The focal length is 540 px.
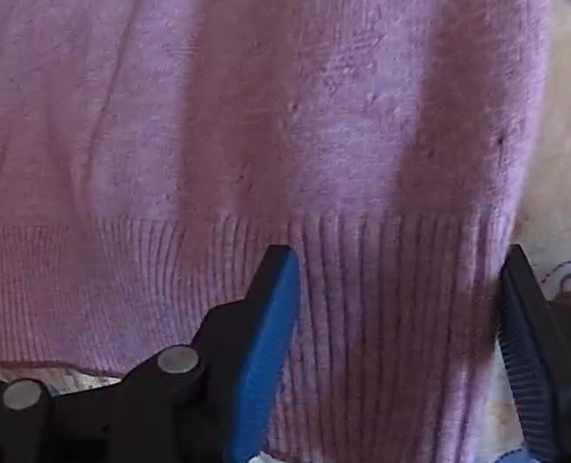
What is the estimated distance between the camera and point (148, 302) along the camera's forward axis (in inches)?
7.49

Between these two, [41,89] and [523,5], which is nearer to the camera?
[523,5]

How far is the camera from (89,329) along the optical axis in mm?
218

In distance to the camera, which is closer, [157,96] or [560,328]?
[560,328]

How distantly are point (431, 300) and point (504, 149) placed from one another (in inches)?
1.50

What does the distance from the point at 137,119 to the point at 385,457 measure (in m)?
0.152

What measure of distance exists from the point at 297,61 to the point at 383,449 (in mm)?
108

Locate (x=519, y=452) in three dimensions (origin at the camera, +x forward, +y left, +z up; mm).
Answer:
(118, -54, -58)

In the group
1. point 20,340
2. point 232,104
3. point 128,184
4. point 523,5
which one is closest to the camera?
point 523,5

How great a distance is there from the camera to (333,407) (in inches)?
5.56

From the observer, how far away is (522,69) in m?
0.111

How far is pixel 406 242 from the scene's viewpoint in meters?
0.124

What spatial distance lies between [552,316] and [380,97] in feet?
0.235

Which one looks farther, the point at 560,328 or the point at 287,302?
the point at 287,302

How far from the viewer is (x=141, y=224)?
193 mm

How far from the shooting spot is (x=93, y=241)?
211mm

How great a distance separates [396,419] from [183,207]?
96 millimetres

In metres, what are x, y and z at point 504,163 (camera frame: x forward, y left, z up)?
(0.111, -0.048, 0.014)

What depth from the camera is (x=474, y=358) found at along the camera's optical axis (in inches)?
4.49

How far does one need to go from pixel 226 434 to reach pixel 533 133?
0.297ft

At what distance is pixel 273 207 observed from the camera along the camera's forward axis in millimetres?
148

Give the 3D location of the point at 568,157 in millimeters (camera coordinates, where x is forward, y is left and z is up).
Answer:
(109, -64, 15)

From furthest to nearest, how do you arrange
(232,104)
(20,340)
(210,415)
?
(20,340) > (232,104) > (210,415)
